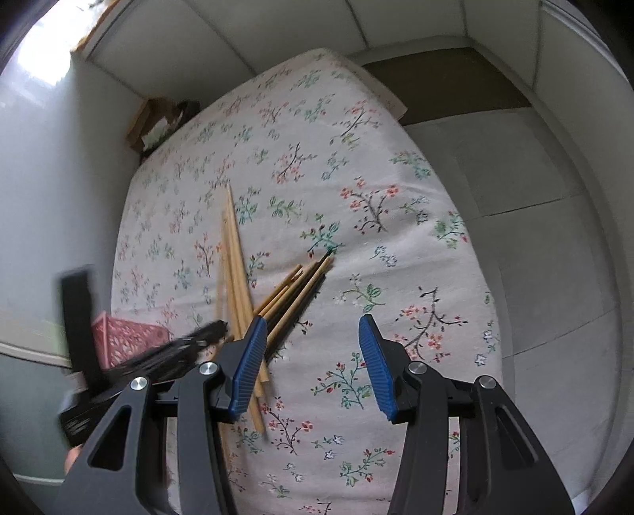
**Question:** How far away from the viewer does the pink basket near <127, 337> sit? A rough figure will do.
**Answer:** 22 centimeters.

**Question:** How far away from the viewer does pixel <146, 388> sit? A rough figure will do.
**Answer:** 6 centimeters.

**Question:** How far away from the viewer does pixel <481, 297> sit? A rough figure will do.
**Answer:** 15 centimeters.

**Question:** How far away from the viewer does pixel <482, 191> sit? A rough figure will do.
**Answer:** 43 centimeters.

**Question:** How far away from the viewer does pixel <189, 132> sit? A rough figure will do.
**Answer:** 39 centimeters.

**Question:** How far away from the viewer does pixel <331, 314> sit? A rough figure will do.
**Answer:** 19 centimeters.

